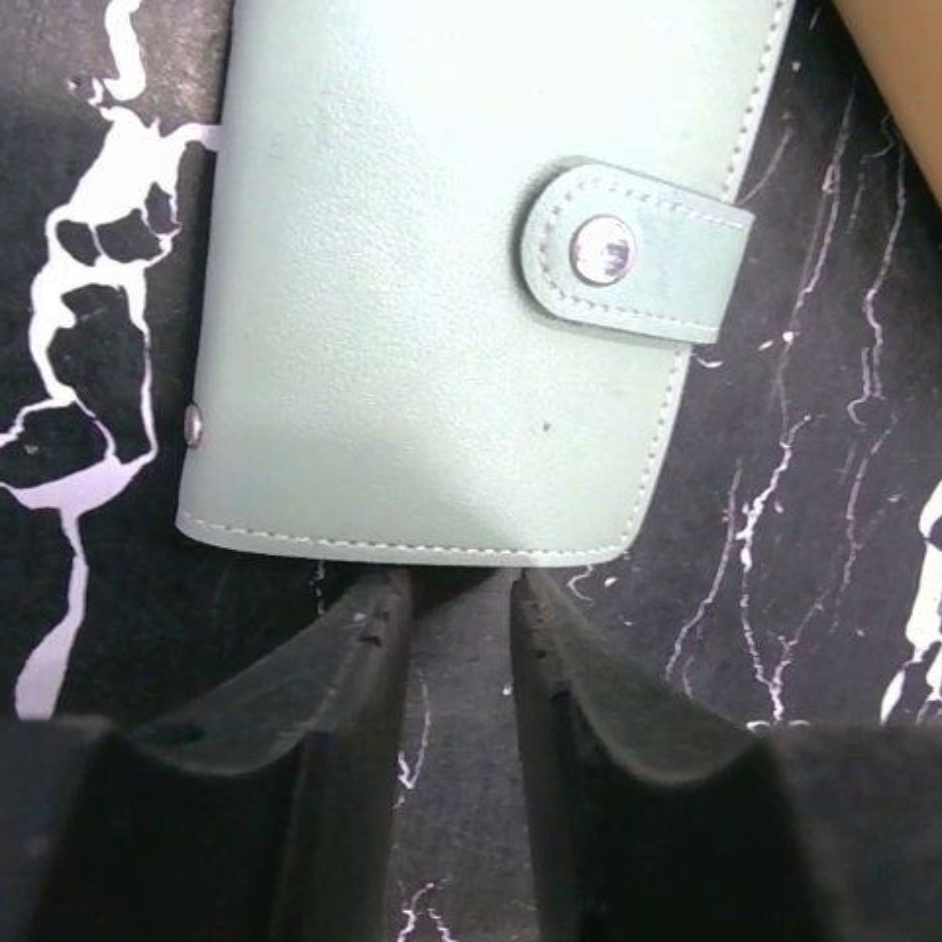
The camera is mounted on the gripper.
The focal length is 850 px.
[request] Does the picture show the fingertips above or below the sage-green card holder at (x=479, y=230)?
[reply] In the picture, the fingertips are below the sage-green card holder at (x=479, y=230).
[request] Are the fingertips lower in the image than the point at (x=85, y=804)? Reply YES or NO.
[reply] NO.
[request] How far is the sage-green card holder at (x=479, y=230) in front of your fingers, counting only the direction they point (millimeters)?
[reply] About 20 millimeters along the axis.
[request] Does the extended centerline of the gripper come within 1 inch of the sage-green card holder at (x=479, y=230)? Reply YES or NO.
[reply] NO.
